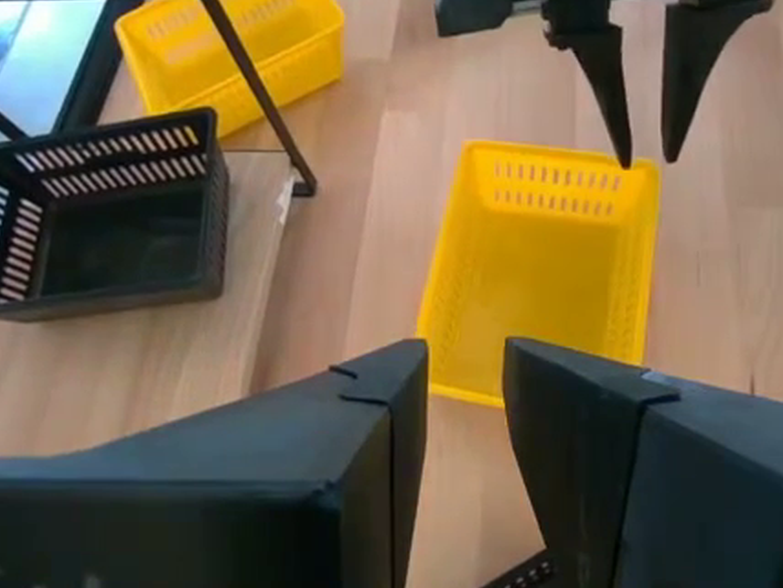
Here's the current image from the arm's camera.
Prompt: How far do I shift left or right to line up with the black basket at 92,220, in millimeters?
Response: left 231 millimeters

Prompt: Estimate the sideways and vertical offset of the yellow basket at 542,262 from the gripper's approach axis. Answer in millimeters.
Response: right 77 millimeters and down 72 millimeters

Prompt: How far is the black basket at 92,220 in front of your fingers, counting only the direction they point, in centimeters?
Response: 30.0 centimeters

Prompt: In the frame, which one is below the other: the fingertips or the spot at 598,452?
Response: the spot at 598,452

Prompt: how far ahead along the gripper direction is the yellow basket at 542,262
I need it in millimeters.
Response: 267 millimeters

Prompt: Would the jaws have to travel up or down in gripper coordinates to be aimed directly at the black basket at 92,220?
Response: down

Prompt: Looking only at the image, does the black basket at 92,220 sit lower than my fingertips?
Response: no

